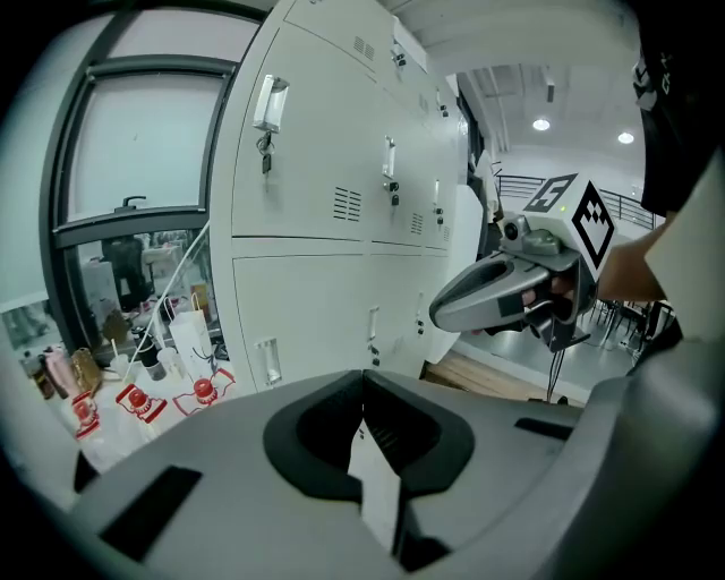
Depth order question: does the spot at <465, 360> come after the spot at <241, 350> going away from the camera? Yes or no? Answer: yes
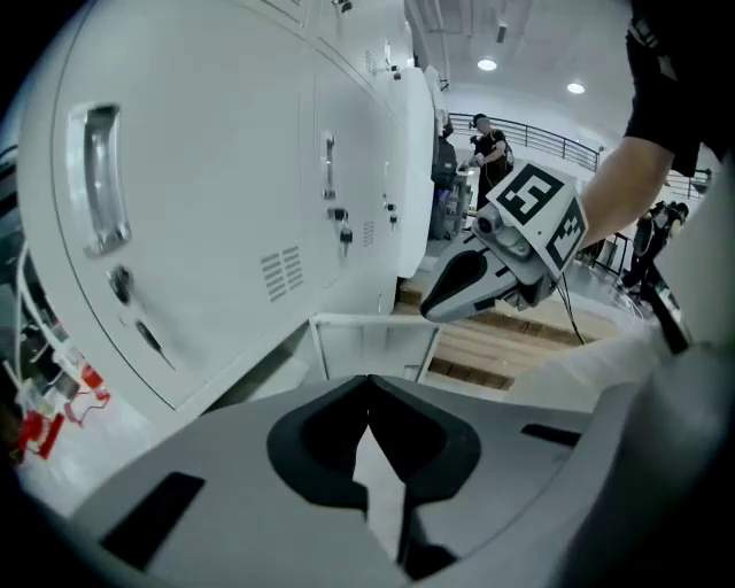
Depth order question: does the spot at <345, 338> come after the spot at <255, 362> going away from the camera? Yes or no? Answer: yes
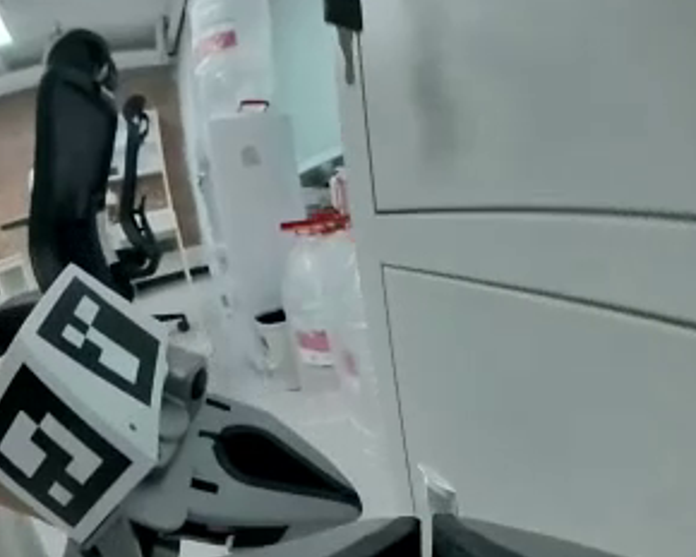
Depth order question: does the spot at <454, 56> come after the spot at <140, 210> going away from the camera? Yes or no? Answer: no
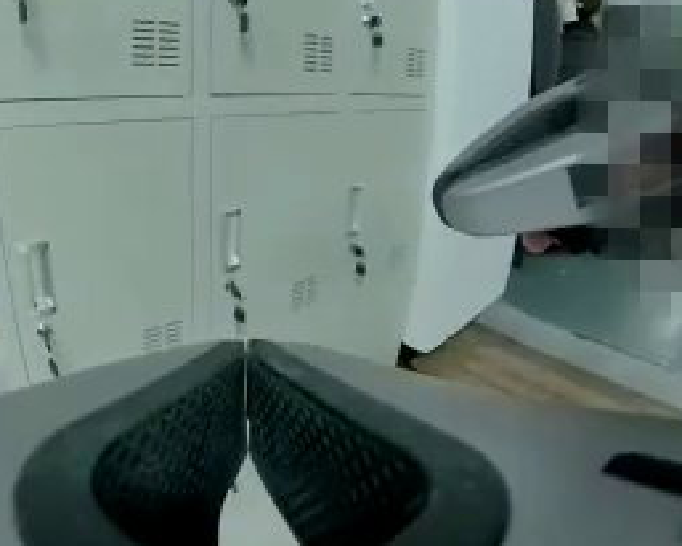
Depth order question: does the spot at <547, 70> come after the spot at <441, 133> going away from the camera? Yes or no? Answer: yes
